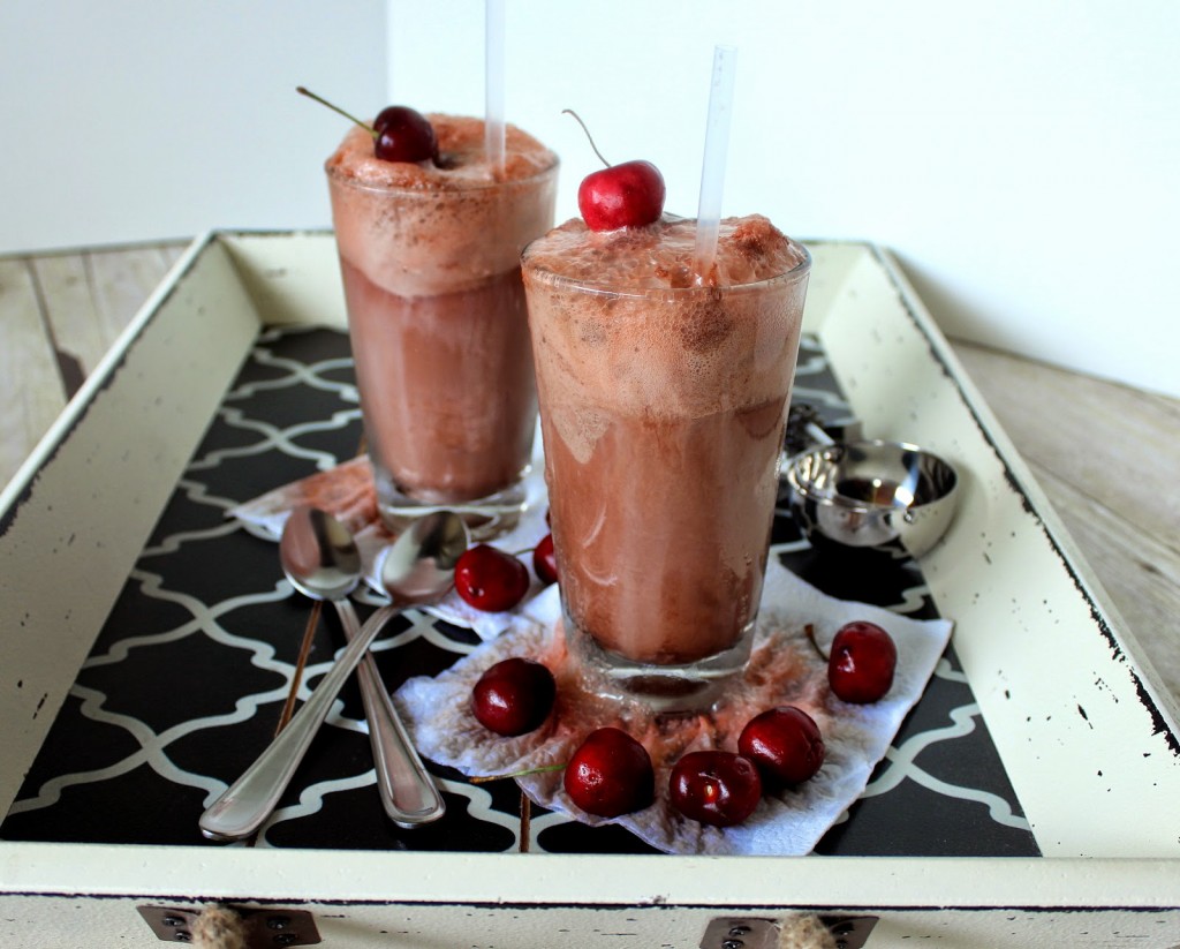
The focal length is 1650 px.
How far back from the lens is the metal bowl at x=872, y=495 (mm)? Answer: roughly 667mm
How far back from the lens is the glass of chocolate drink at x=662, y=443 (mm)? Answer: roughly 508mm
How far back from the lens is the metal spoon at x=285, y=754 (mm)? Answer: roughly 526mm
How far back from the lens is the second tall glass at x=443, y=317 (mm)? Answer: roughly 613mm
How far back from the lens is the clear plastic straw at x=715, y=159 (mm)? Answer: roughly 479mm
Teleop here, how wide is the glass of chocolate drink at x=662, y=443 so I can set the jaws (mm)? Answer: roughly 73mm
